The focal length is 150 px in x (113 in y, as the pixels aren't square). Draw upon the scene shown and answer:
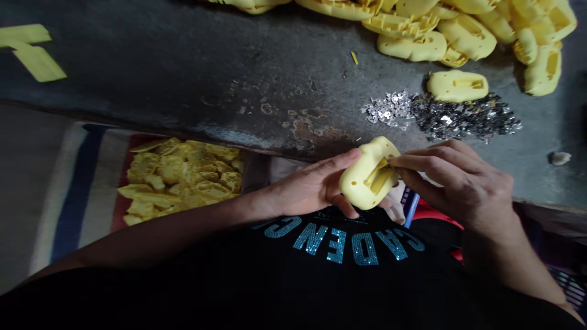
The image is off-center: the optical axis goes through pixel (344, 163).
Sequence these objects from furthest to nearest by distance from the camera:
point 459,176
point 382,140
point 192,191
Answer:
point 192,191 → point 382,140 → point 459,176

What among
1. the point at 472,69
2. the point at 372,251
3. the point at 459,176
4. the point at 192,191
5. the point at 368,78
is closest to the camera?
the point at 459,176

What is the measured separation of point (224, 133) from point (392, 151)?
0.745 feet

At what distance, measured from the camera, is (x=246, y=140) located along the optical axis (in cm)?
20.8

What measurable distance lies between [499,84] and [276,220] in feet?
1.584

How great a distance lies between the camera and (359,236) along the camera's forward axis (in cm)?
16.0

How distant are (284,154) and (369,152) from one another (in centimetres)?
12.8

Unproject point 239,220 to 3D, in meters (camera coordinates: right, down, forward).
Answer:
(-0.111, 0.080, 0.157)

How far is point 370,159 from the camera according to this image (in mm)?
150

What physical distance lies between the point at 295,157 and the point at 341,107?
125mm

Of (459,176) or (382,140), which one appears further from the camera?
(382,140)

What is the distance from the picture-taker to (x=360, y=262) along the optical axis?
0.138m

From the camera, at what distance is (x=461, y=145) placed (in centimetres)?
13.5

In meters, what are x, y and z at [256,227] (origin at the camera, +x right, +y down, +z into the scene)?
(-0.089, 0.085, 0.150)

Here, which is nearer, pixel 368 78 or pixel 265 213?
pixel 265 213

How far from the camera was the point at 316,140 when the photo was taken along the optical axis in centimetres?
22.3

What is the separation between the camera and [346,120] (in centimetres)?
23.3

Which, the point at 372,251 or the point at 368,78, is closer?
the point at 372,251

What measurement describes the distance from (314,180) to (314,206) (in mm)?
58

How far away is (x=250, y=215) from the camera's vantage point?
157 mm

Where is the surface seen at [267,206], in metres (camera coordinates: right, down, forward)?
(-0.080, 0.059, 0.156)

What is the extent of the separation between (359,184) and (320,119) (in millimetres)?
155

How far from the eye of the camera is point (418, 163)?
12.5 cm
